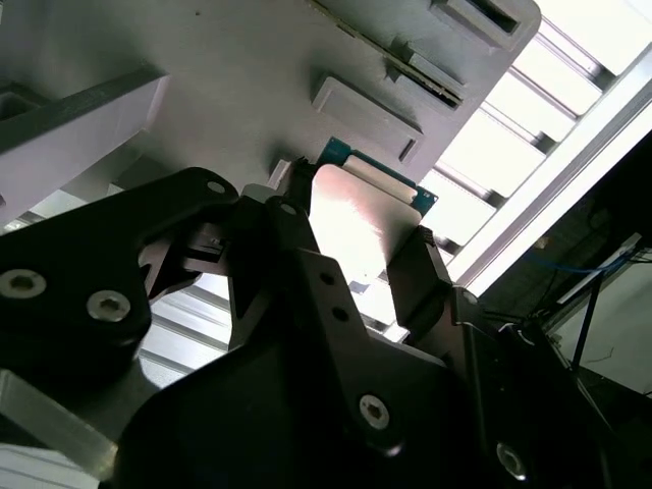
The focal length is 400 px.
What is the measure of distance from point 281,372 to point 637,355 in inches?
60.97

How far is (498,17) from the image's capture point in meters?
0.166

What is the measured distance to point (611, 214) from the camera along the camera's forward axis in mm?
1076

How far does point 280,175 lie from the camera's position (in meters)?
0.213

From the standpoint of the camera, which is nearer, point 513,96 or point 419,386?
point 419,386

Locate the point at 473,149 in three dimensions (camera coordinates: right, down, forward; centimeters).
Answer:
(8.2, -5.1, 22.1)

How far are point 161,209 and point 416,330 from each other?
0.084m

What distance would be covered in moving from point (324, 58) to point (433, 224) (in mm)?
116

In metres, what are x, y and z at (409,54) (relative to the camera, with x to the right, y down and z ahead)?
(0.040, -0.089, 0.189)

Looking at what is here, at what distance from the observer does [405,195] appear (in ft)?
0.501

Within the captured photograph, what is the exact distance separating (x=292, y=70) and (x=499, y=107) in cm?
10.8

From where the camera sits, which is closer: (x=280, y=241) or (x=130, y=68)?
(x=280, y=241)

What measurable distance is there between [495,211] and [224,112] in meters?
0.166

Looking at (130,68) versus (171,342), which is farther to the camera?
(171,342)

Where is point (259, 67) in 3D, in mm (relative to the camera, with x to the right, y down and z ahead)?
(-32, -85, 194)

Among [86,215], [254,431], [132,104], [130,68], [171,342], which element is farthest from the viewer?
[171,342]

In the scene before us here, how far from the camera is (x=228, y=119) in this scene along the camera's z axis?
20.8cm

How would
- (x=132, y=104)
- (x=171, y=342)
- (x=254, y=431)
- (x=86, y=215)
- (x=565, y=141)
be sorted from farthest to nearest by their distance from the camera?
(x=171, y=342) > (x=565, y=141) > (x=132, y=104) > (x=86, y=215) > (x=254, y=431)

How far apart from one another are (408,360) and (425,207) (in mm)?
81

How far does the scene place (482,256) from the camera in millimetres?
260

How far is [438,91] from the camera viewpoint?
0.177m

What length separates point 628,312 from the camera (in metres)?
1.133

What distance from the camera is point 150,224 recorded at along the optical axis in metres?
0.086
